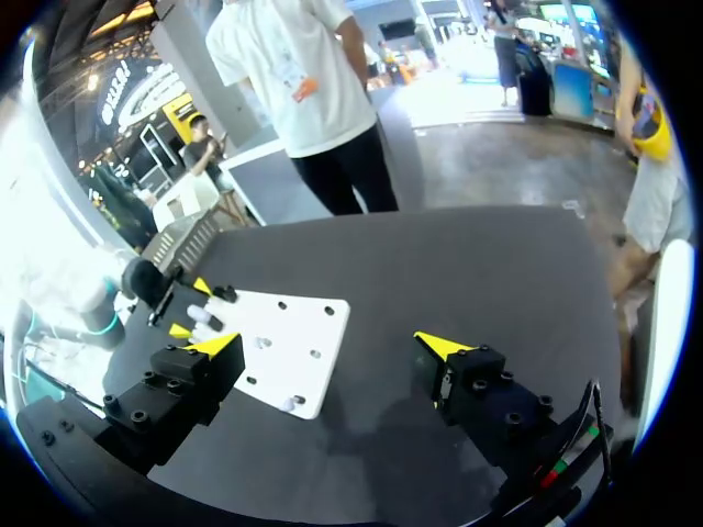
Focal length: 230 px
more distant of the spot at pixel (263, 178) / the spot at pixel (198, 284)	The spot at pixel (263, 178).
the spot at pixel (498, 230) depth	0.278 m.
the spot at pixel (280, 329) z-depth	0.311 m.
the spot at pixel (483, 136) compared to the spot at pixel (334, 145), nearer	The spot at pixel (334, 145).
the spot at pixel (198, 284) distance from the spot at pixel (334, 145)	0.608 m.
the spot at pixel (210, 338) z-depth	0.351 m.
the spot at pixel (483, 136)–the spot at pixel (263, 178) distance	2.039 m.
